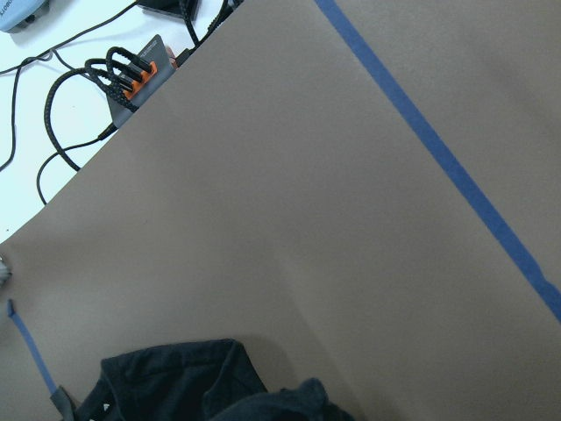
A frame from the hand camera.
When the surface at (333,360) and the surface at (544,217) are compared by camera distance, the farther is the surface at (333,360).
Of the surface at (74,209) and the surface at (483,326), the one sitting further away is the surface at (74,209).
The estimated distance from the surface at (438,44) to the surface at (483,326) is 17.6 centimeters.
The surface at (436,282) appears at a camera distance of 25.6 centimeters.
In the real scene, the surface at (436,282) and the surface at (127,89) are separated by 35.0 centimeters, point to point.
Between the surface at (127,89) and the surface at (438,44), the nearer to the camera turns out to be the surface at (438,44).
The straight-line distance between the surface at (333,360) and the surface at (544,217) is 16.1 centimeters.
